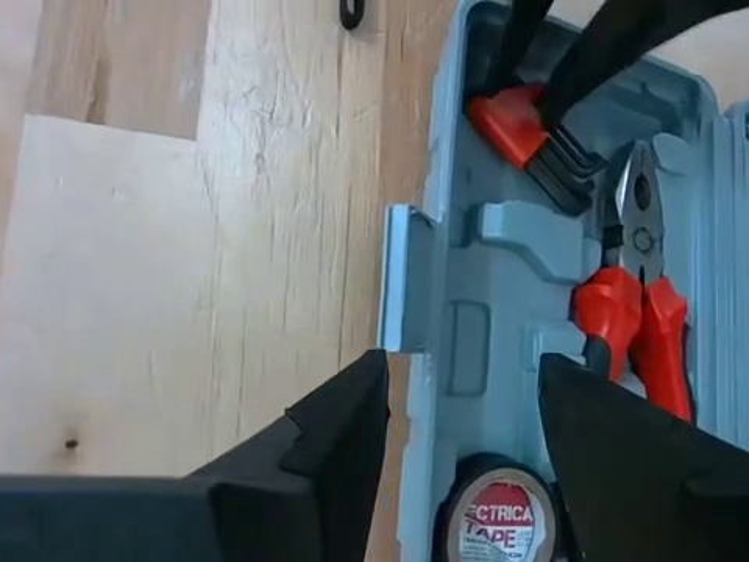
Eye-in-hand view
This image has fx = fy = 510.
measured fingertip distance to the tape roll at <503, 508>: 8 centimeters
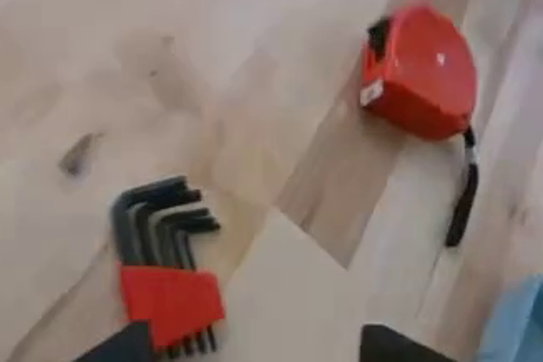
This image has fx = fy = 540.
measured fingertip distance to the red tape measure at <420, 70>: 19 centimeters
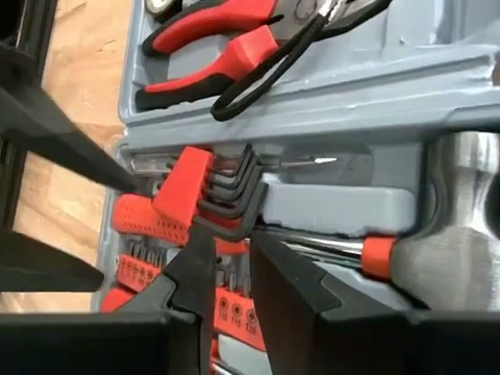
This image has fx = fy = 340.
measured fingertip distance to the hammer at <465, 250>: 6 centimeters
